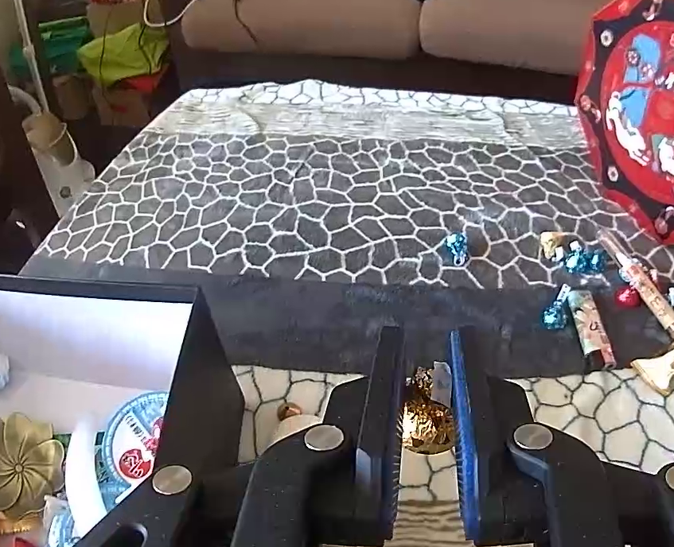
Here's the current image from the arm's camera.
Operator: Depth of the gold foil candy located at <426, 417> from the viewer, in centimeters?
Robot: 11.6
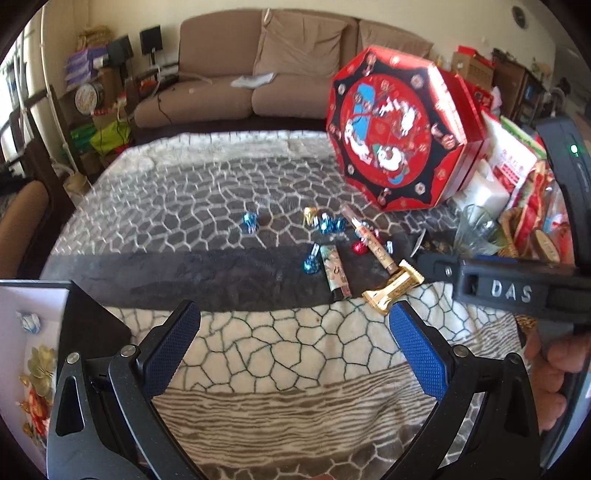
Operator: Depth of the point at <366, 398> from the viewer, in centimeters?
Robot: 17.8
